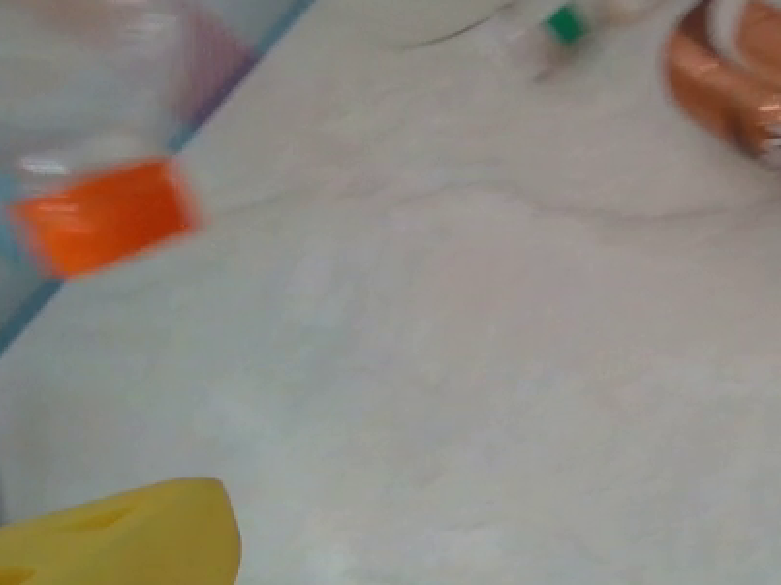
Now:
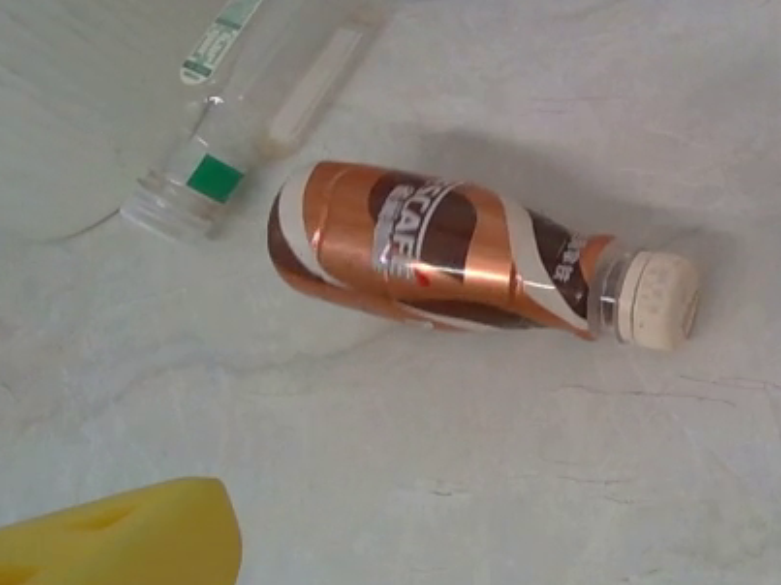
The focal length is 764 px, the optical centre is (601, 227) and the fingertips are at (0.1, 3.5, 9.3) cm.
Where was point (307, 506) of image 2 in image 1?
[581, 344]
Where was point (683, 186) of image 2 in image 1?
out of view
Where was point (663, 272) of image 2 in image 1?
out of view
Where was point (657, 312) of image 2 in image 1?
out of view
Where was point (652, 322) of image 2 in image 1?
out of view
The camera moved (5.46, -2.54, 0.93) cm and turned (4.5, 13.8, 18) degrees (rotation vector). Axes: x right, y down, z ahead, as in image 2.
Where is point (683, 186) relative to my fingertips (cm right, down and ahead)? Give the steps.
In image 1: out of view, so can't triangulate
Depth by eye ≈ 29.5 cm
Right of the camera = (x - centre x) * depth / focal length = (683 - 601) * 29.5 / 764 = 3.2 cm
Down from the camera = (y - centre y) * depth / focal length = (186 - 227) * 29.5 / 764 = -1.6 cm
Offset = (right, down, depth) - fingertips = (3.2, -1.6, 29.5) - (0.1, 3.5, 9.3) = (3.1, -5.1, 20.2) cm
Would closing now pinch that exact spot? no
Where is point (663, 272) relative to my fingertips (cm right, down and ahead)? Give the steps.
In image 1: out of view, so can't triangulate
Depth by eye ≈ 24.8 cm
Right of the camera = (x - centre x) * depth / focal length = (663 - 601) * 24.8 / 764 = 2.0 cm
Down from the camera = (y - centre y) * depth / focal length = (272 - 227) * 24.8 / 764 = 1.5 cm
Offset = (right, down, depth) - fingertips = (2.0, 1.5, 24.8) - (0.1, 3.5, 9.3) = (1.9, -2.0, 15.5) cm
Would closing now pinch that exact spot? no
